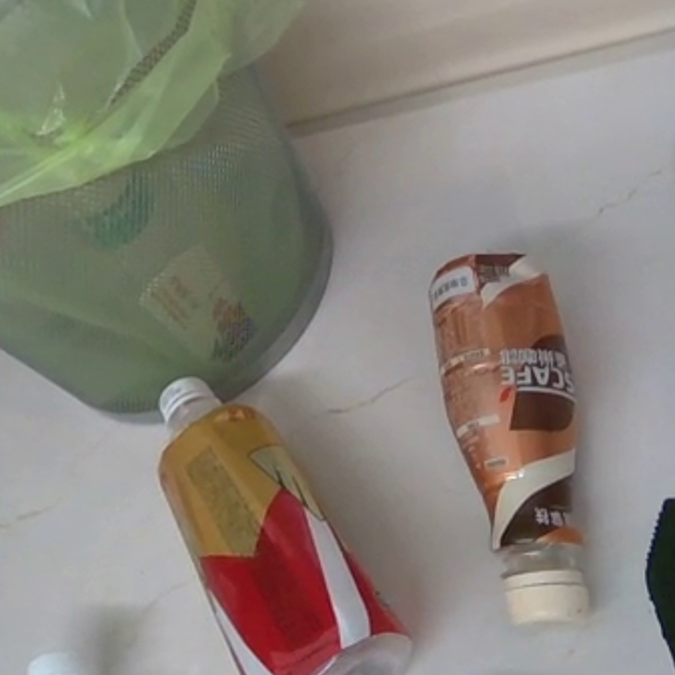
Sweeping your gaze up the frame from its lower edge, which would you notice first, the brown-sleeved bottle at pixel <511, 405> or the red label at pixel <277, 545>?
The red label

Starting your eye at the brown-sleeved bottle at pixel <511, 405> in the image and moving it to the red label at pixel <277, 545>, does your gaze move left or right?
Left

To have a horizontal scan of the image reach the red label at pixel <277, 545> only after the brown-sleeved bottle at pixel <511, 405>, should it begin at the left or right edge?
Right

